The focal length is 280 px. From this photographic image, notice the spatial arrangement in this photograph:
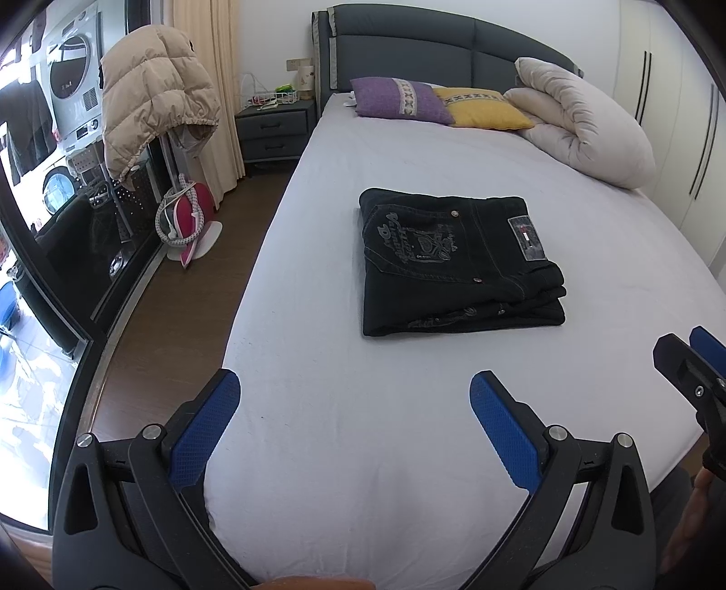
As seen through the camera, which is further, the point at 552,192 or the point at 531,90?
the point at 531,90

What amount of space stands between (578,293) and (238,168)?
1767 mm

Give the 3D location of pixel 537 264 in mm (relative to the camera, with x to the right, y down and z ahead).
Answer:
(179, -33, 241)

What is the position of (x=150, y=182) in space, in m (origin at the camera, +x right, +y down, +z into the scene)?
(-1.014, -0.562, 1.019)

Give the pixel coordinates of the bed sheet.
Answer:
(317,317)

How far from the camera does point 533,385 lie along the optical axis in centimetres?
18.8

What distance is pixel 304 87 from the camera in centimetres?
147.5

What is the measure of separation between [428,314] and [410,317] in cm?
1.4

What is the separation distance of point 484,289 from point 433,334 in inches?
2.27

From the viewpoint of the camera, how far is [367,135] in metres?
0.659

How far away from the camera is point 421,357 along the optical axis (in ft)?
0.686

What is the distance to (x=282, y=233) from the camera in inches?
12.67

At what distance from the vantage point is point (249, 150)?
1.501 meters

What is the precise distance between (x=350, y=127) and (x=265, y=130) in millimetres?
990

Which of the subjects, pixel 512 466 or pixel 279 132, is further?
pixel 279 132

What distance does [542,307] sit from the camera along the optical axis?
22.6 centimetres

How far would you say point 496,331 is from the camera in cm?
22.7

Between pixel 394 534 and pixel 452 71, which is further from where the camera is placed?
pixel 452 71
